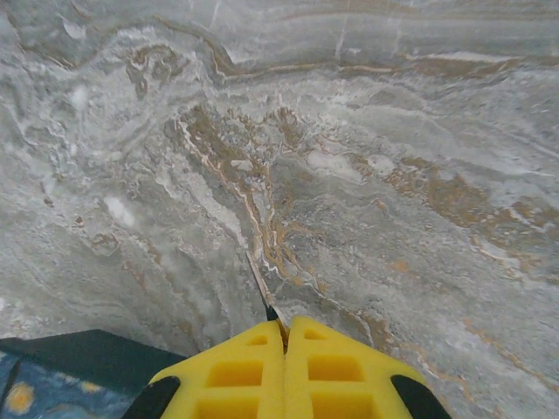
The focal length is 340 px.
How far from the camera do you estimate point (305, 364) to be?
0.070 m

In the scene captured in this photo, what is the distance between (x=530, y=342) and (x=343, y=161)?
5.78 inches

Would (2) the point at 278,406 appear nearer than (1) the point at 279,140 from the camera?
Yes

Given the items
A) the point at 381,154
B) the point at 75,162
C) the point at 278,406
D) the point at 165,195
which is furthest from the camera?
the point at 75,162

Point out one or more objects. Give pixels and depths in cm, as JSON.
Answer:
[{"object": "key", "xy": [259, 285], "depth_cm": 21.8}, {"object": "box", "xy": [83, 356], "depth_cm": 16.9}]

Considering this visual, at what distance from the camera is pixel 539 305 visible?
0.186m

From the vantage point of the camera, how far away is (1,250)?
26.1 cm

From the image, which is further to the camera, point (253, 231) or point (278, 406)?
point (253, 231)

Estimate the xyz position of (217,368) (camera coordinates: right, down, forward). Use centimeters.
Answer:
(-1.3, 3.3, 7.1)

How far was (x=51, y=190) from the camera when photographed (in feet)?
0.869

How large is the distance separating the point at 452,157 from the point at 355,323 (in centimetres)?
11.9

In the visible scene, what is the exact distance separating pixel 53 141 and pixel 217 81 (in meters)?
0.144

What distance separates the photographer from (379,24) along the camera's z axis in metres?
0.245

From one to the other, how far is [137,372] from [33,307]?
0.445 ft

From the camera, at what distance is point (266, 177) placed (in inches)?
9.20

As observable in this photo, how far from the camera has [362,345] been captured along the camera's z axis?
0.248ft

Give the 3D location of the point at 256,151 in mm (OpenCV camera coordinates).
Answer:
(-17, -41, 240)

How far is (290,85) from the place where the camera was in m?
0.247
